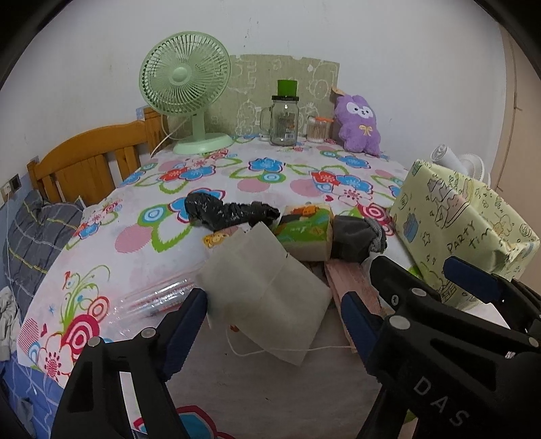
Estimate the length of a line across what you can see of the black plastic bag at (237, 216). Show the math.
Physical span: about 9.7 cm
Endpoints: (184, 207), (272, 223)
Span in the image = sqrt((272 - 184)^2 + (223 - 207)^2) = 89 px
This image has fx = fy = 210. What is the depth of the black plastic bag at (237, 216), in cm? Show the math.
Distance from the camera = focal length * physical span / span in the image = 210 * 9.7 / 89 = 22.9 cm
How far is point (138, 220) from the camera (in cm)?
25.0
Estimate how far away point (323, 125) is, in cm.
53.4
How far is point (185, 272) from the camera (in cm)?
18.7
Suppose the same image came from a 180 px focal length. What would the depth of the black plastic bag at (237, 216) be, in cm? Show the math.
Distance from the camera = focal length * physical span / span in the image = 180 * 9.7 / 89 = 19.6 cm
